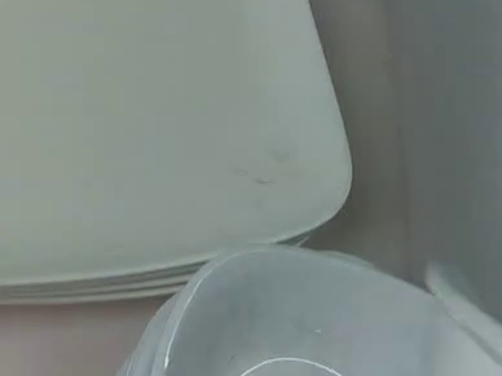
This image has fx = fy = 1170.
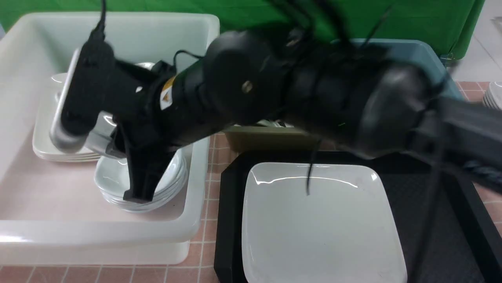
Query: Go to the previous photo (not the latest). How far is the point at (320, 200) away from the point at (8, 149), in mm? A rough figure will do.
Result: 113 millimetres.
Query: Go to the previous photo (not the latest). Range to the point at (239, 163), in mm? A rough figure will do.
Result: 435 millimetres.
